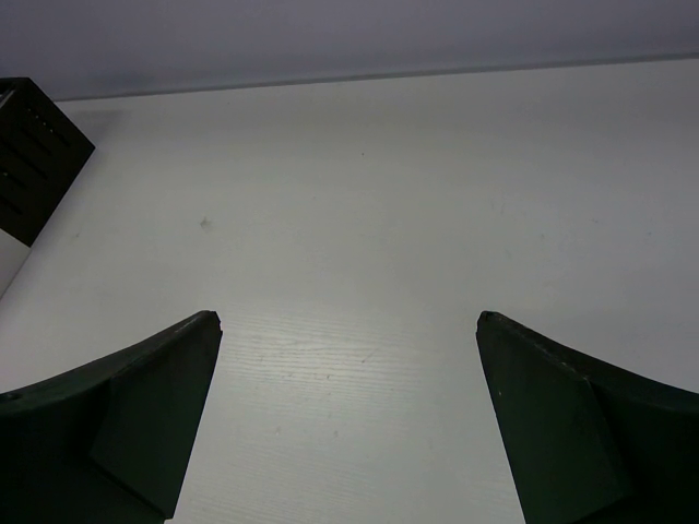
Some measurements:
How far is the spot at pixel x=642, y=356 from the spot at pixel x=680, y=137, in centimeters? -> 25.6 centimeters
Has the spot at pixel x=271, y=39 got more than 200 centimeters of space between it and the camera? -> no
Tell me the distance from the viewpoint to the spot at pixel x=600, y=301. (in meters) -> 0.376 meters
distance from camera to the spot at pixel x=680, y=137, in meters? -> 0.446 meters
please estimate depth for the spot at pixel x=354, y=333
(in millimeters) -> 412 millimeters
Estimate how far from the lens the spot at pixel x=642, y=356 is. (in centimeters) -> 34.5 centimeters
